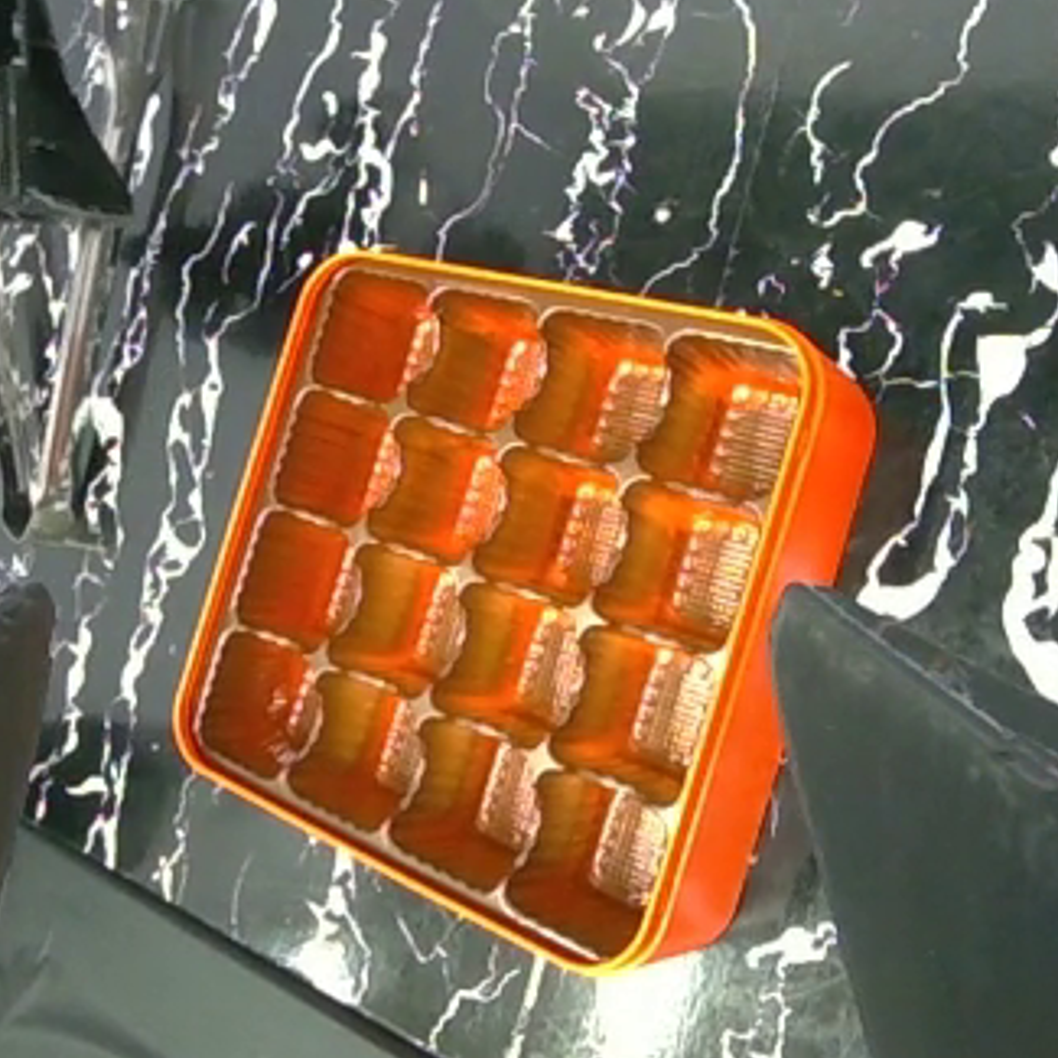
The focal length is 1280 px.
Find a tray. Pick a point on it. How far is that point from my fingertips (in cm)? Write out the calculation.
Where the fingertips would meet: at (404, 616), depth: about 14.9 cm
Tray: at (532, 509), depth: about 40.9 cm
Forward = object depth - fingertip depth = 40.9 - 14.9 = 26.0 cm
Right of the fingertips: about 3.8 cm
Down from the fingertips: about 0.0 cm
Distance = sqrt(forward^2 + right^2 + down^2) = sqrt(26.0^2 + 3.8^2 + 0.0^2) = 26.3 cm
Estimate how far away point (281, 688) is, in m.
0.436
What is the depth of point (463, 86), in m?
0.490
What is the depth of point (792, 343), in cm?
33.5
